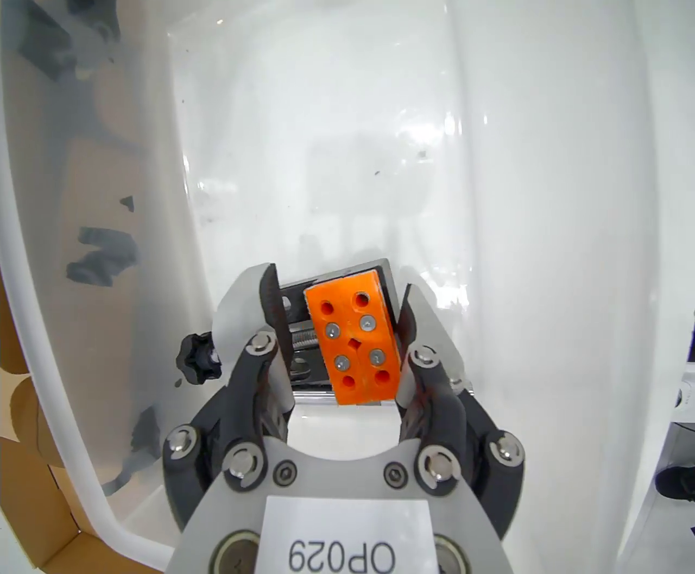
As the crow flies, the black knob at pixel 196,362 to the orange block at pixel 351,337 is 9.0 centimeters.
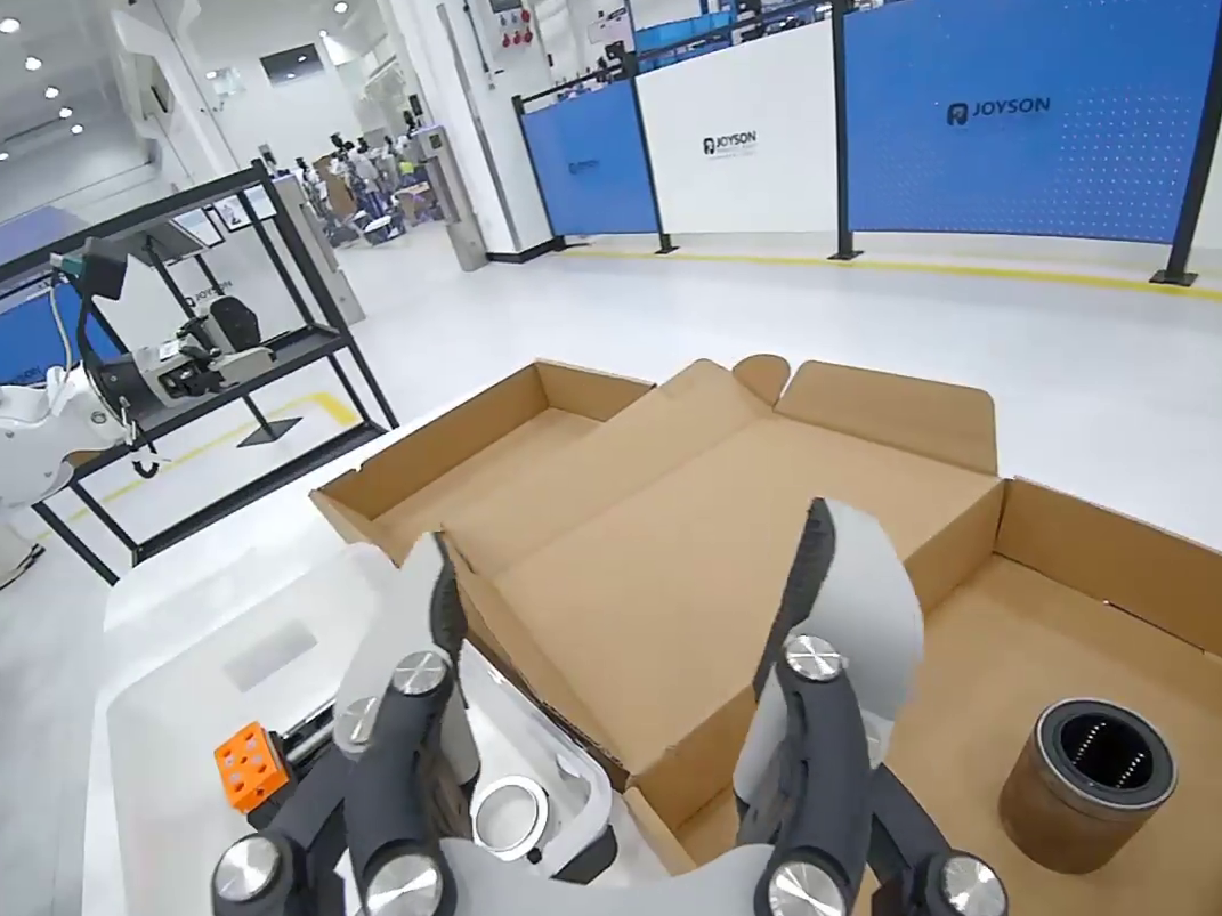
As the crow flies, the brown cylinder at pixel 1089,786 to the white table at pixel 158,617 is 79.3 centimeters.
